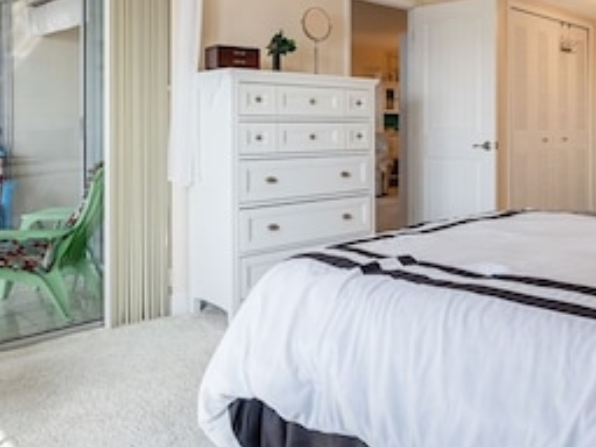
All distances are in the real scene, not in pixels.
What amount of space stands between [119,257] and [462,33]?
2988 mm

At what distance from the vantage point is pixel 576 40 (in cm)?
510

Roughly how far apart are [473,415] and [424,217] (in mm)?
3738

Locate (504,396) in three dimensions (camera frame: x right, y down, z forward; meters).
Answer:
(0.43, 0.35, 1.24)

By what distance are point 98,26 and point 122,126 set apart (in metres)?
0.58

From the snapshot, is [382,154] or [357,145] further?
[382,154]

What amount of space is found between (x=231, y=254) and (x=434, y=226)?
1.34m

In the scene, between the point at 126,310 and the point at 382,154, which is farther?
the point at 382,154

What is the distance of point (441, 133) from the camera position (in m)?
4.70

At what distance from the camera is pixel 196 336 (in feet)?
10.8

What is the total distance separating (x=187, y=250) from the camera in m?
3.64

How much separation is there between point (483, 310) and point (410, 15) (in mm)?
4008

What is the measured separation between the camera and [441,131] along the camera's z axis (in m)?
4.70

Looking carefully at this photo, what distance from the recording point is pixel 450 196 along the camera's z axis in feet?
15.4

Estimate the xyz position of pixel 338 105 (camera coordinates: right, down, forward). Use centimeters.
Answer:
(27, -74, 356)

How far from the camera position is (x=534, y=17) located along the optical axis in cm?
458

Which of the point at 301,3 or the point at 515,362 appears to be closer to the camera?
the point at 515,362

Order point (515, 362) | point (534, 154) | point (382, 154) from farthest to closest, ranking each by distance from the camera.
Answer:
point (382, 154) > point (534, 154) > point (515, 362)

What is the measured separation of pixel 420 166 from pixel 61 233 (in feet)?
9.21

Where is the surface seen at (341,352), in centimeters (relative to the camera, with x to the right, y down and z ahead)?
(12, 31, 156)

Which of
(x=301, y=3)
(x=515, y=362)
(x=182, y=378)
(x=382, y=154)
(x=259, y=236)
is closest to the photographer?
(x=515, y=362)

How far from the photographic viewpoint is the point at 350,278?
64.3 inches

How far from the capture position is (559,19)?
487 cm
